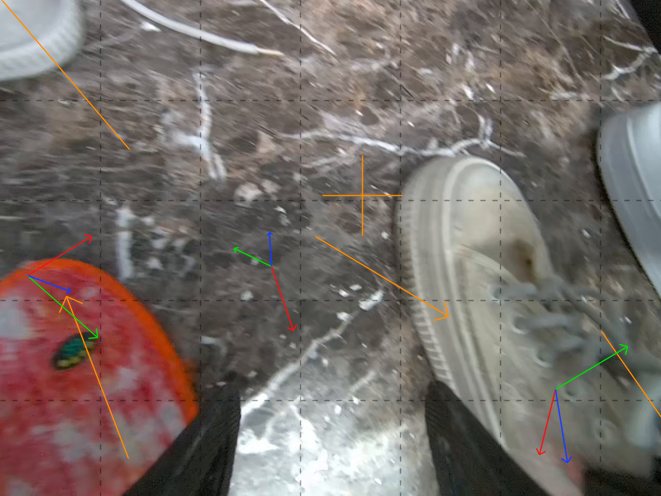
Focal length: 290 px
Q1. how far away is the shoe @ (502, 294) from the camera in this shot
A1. 149mm

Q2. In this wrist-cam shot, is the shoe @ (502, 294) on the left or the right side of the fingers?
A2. right

